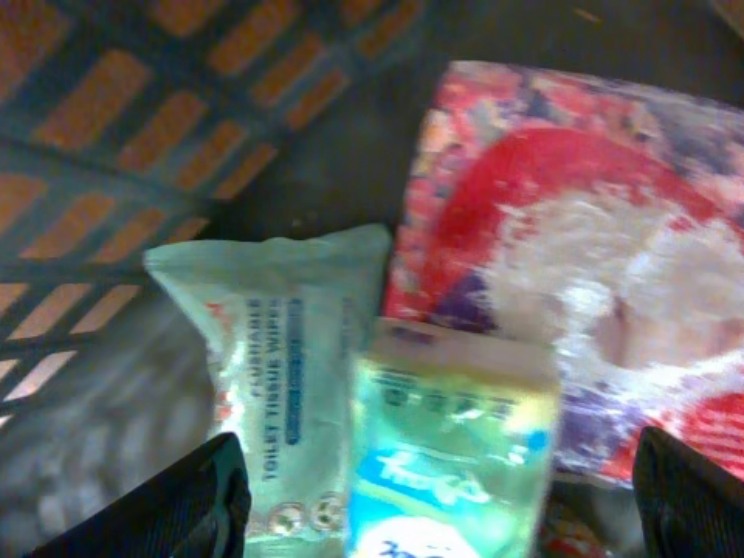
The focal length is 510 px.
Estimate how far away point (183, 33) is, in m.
0.112
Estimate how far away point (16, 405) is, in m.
0.186
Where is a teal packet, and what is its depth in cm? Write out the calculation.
Location: (458, 389)
Edges: (352, 437), (552, 446)
Size in pixels = √((552 − 352)² + (446 − 437)²) = 200 px
Real size ≈ 4.9 cm
Depth = focal length × real size / size in pixels = 510 × 4.9 / 200 = 12.5 cm
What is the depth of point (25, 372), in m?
0.174
